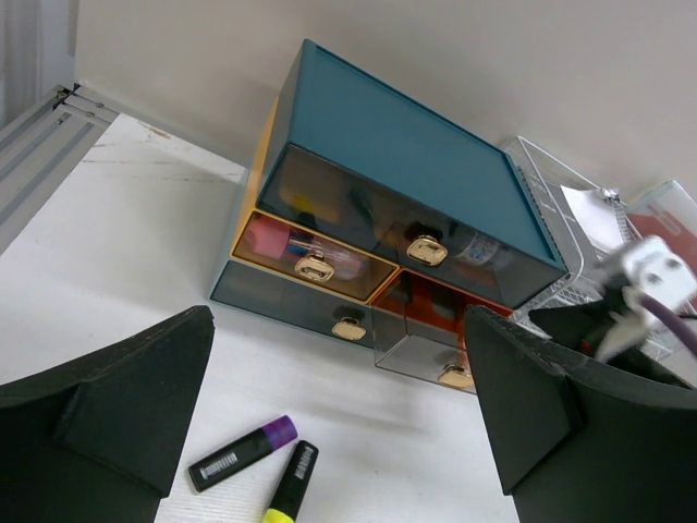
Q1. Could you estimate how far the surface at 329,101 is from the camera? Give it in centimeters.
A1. The camera is 42.8 cm from the surface at 329,101.

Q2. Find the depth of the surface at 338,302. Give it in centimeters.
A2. Roughly 49.1 cm.

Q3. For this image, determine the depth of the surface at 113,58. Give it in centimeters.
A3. I'd estimate 59.3 cm.

